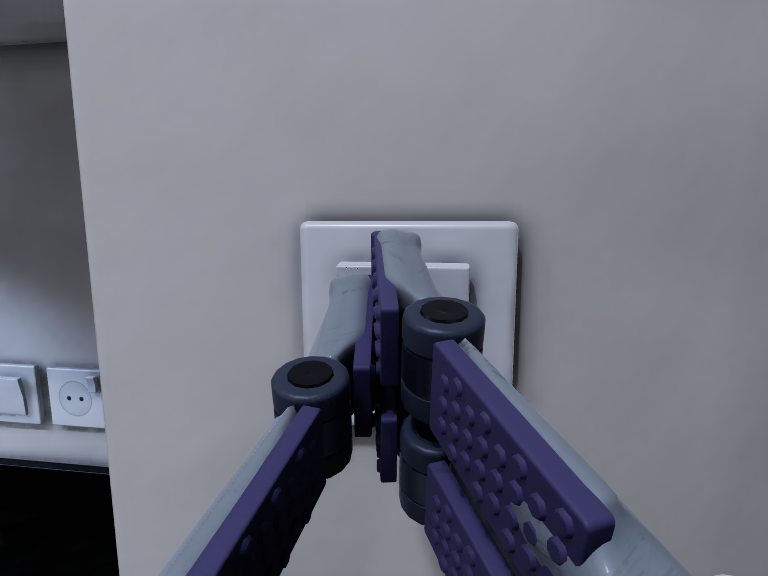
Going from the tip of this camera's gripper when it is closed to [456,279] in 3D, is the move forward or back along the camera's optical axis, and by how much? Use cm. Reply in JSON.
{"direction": "forward", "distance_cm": 5.0}

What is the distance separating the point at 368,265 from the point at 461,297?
0.038 m

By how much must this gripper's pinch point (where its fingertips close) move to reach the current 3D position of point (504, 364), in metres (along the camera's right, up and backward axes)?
(0.049, -0.019, -0.062)

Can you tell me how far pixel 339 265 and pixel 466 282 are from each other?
1.88 inches

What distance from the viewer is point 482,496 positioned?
2.75 inches

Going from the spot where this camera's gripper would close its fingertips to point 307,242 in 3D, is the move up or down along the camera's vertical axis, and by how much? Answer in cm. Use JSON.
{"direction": "up", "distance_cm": 2.9}

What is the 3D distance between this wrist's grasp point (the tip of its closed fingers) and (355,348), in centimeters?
2.7

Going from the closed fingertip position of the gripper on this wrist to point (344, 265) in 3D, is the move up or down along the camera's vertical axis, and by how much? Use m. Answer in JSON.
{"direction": "up", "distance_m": 0.019}

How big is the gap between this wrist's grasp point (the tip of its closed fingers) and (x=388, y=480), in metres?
0.039

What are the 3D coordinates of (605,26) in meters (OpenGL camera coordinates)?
(0.079, 0.094, -0.176)

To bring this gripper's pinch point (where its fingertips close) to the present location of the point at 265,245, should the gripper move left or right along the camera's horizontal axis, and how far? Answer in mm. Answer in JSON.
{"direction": "left", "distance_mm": 48}

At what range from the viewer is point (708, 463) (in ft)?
0.638

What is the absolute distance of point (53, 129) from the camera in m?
0.625

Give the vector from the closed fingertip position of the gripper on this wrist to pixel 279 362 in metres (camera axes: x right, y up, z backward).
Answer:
(-0.044, -0.022, -0.087)

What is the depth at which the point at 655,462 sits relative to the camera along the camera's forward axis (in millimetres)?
198

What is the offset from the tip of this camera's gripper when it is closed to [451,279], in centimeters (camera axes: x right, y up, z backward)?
(2.7, 1.4, -5.0)

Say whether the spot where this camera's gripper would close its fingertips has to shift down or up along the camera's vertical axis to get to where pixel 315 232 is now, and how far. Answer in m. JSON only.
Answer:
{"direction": "up", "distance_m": 0.033}

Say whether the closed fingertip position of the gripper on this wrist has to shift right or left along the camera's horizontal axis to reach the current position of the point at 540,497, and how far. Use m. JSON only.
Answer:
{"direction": "right", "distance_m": 0.020}

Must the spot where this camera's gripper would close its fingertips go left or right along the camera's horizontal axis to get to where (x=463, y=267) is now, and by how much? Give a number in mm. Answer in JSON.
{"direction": "right", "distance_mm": 31}
